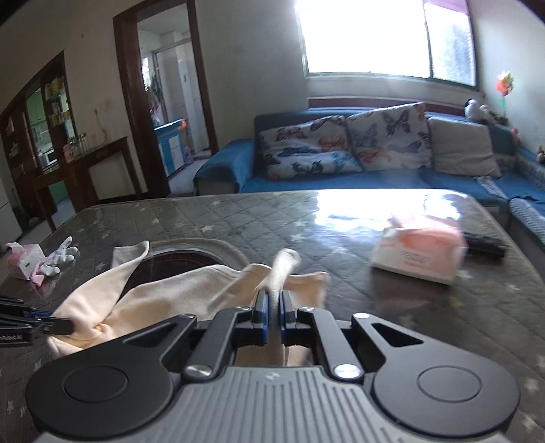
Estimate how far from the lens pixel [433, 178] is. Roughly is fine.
1.3 meters
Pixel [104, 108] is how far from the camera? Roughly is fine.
1.7 meters
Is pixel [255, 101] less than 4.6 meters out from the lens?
Yep
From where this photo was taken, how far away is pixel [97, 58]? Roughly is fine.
1.4 meters
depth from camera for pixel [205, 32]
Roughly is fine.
1.5 meters
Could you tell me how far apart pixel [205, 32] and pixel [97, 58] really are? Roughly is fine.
1.0 meters
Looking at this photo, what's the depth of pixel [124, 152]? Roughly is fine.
1.8 meters
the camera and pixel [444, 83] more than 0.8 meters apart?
Yep
